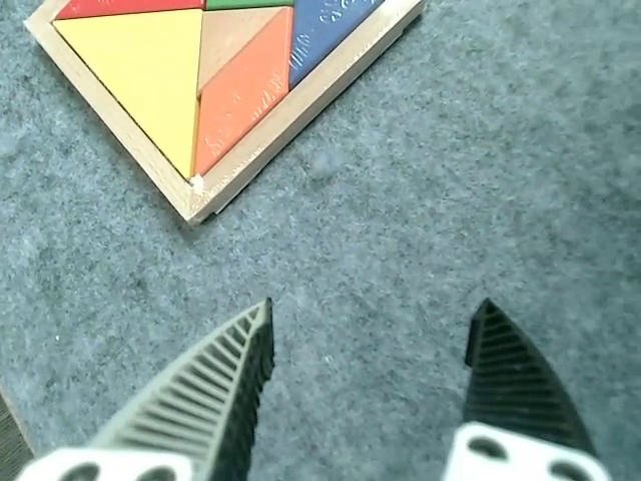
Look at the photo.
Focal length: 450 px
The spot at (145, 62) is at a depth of 18.2 centimetres.
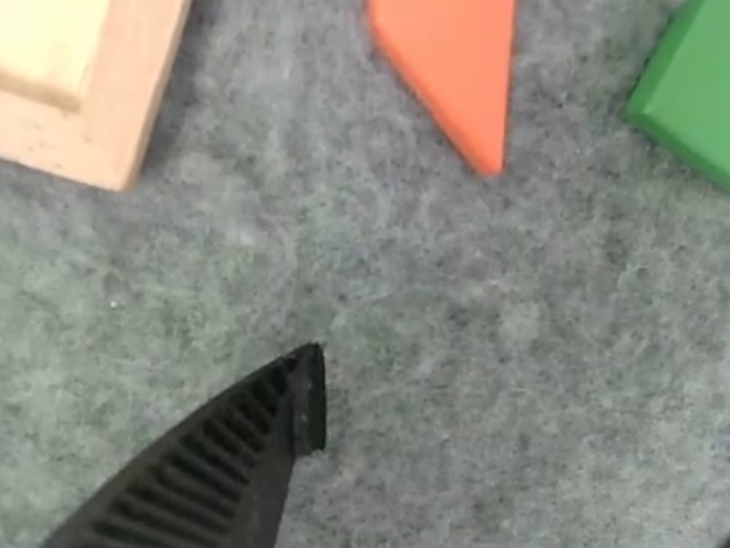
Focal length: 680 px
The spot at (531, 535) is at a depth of 14.6 centimetres.
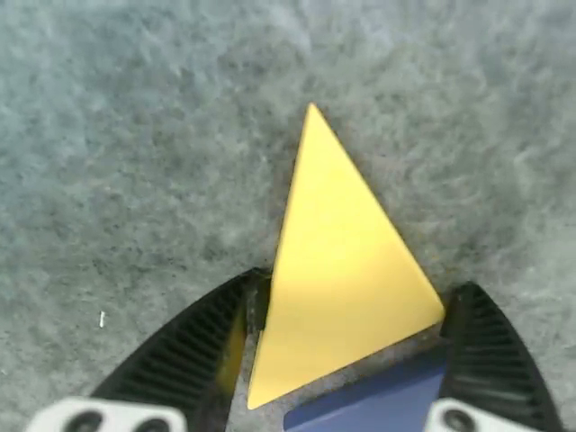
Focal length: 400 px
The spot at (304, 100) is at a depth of 9.1 centimetres.
